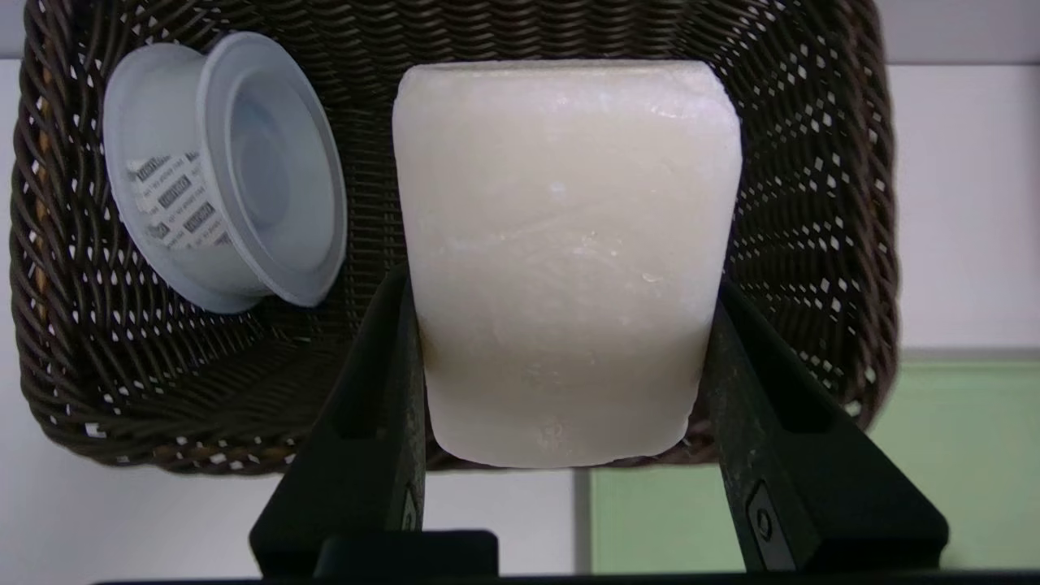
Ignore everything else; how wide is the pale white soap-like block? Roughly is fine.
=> approximately 6 cm
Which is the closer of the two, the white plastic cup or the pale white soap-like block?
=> the pale white soap-like block
